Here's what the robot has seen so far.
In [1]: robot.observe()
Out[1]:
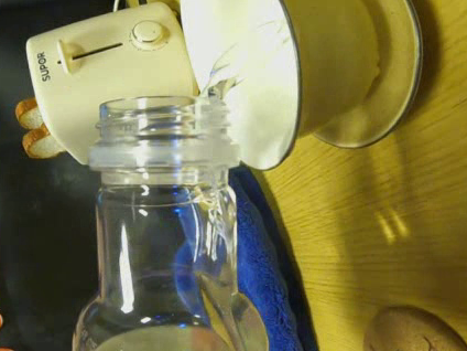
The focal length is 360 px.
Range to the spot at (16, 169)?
approx. 478 millimeters
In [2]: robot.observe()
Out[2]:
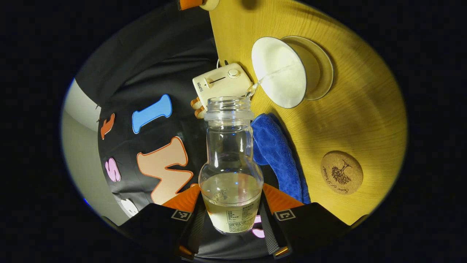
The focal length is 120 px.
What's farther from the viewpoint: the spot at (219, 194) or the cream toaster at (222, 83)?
the cream toaster at (222, 83)
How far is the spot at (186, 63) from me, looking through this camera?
approx. 589 millimeters
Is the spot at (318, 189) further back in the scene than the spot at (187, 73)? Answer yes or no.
no
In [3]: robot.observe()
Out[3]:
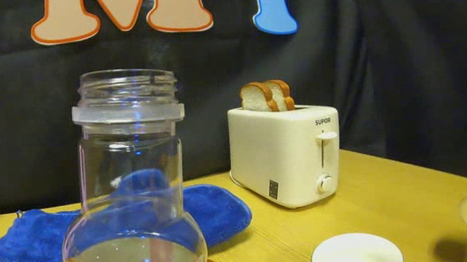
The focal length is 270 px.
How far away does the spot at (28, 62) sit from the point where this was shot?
approx. 342 millimeters
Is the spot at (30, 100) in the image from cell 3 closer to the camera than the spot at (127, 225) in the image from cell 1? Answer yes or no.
no
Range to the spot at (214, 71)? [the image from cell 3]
approx. 569 millimeters
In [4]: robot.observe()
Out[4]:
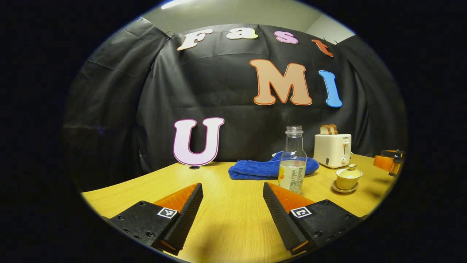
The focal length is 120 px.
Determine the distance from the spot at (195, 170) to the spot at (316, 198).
approx. 500 millimeters
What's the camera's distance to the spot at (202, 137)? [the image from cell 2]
approx. 521 millimeters
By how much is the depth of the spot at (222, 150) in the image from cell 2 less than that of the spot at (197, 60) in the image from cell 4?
529 millimeters
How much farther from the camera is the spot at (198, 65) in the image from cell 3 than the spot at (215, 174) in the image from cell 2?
454 millimeters
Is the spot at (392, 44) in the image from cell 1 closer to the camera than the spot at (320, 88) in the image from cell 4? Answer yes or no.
yes
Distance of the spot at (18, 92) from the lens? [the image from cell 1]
approx. 515 millimeters
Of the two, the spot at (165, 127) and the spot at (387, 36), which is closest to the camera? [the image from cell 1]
the spot at (165, 127)
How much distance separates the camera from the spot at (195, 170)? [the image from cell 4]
approx. 511 millimeters
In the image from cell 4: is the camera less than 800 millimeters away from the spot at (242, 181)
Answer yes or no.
yes
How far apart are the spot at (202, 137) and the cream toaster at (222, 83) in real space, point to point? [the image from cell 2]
approx. 299 millimeters
